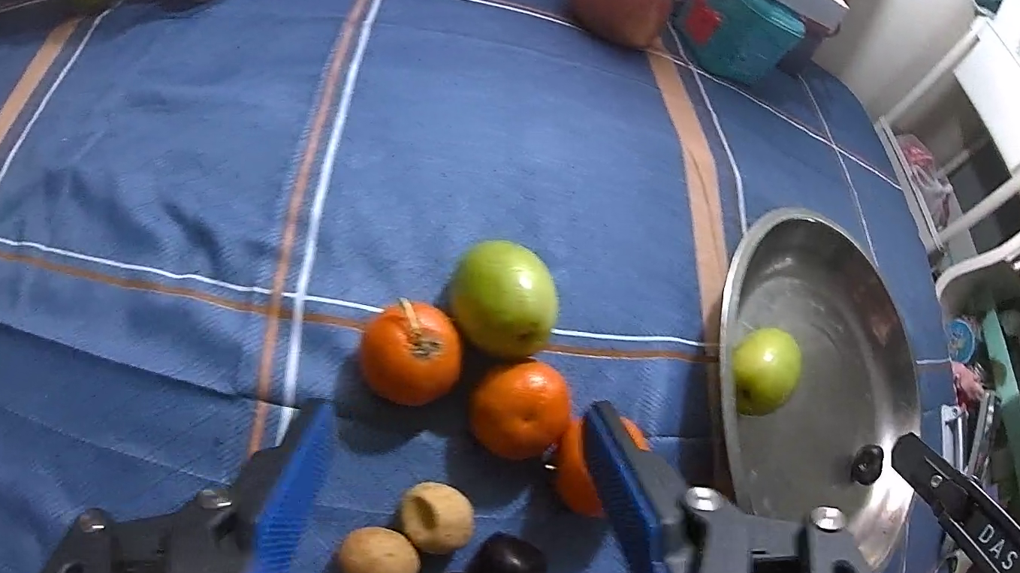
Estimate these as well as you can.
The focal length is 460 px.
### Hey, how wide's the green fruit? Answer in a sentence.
To fit around the green fruit, the fingers should spread 4.0 centimeters.

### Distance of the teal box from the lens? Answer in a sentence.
The teal box is at a depth of 25.9 centimeters.

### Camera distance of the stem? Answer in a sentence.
In camera coordinates, the stem has a depth of 15.2 centimeters.

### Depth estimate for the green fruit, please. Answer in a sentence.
The green fruit lies at roughly 15.2 centimeters from the camera.

